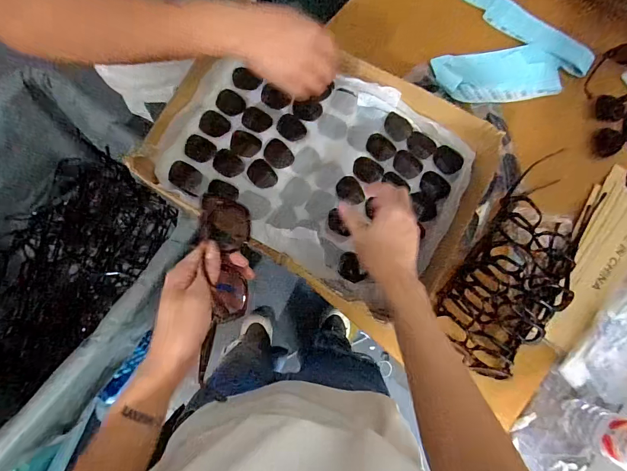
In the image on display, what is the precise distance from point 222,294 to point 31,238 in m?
0.786

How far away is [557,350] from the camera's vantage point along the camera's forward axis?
1.980 ft

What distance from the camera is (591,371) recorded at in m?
0.581

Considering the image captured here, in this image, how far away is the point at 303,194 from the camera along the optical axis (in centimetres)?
59.5

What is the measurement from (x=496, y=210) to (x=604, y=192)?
0.198m

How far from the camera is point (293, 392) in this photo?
46.6cm

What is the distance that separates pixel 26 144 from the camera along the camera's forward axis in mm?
806

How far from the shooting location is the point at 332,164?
60.0 centimetres

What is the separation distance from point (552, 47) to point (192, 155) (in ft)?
2.159

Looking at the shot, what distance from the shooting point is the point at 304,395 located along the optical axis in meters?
0.464

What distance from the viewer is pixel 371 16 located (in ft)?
2.275

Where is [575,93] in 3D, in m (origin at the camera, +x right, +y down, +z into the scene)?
(0.463, -0.250, 0.657)

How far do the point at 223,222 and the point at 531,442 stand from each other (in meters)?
0.596

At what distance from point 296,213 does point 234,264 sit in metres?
0.220

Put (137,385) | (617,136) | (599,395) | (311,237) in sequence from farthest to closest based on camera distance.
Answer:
(617,136), (599,395), (311,237), (137,385)

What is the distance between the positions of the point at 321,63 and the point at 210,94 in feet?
0.703

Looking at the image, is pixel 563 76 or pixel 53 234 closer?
pixel 563 76

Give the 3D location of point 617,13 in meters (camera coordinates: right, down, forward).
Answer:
(0.527, -0.384, 0.646)

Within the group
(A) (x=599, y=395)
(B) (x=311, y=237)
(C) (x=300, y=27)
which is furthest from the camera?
(A) (x=599, y=395)

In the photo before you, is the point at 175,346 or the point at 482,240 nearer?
the point at 175,346

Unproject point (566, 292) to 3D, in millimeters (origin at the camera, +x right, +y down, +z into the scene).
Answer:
(383, 86, 563)

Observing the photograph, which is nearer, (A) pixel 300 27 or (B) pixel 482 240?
(A) pixel 300 27

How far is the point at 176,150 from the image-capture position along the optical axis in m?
0.580
